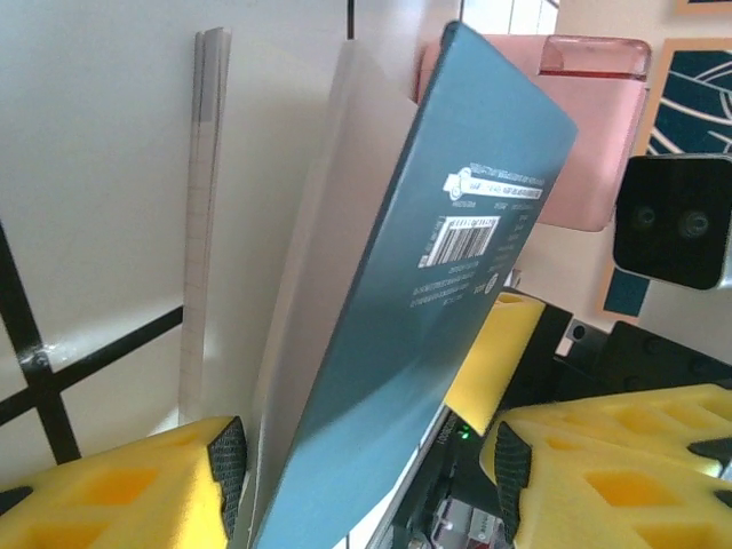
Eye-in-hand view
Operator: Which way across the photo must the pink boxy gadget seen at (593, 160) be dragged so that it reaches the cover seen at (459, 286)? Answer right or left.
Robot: left
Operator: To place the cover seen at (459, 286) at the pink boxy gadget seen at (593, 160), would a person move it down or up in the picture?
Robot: up
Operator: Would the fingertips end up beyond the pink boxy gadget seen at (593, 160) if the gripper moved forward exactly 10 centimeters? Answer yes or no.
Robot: yes
